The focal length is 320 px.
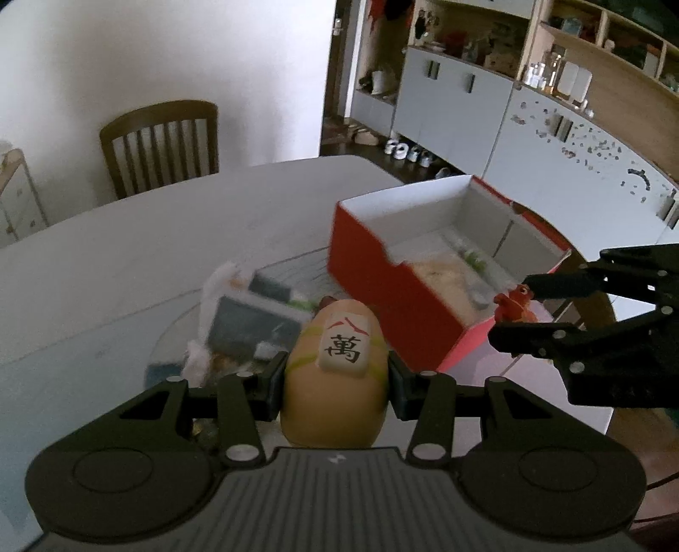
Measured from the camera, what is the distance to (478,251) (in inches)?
20.02

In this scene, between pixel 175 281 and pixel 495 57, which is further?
pixel 495 57

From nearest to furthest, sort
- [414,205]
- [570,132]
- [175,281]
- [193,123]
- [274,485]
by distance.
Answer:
[274,485], [175,281], [414,205], [193,123], [570,132]

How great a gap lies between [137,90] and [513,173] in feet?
6.789

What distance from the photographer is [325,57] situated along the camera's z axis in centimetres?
109.9

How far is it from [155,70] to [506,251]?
118.6 cm

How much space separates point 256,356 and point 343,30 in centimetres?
322.8

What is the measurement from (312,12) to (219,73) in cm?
45.0

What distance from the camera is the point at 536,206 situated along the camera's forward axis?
1.679 meters

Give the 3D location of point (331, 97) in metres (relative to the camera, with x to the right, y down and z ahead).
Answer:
(-0.060, -1.905, 2.889)

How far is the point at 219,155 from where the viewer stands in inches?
46.48

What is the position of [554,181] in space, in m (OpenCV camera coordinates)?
(1.301, -0.599, 1.508)

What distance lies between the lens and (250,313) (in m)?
0.305

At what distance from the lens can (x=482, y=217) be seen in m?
0.491

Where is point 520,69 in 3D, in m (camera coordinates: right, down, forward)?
(1.123, -1.303, 1.375)

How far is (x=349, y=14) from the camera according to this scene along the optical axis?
2.212m

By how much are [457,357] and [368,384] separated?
0.822ft

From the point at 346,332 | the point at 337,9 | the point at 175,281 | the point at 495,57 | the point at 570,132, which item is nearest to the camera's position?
the point at 346,332

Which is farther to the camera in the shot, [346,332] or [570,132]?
[570,132]

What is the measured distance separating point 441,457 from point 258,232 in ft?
1.490

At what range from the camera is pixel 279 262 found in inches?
17.05

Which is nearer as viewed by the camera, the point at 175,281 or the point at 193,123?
the point at 175,281

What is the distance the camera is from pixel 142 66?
743 millimetres
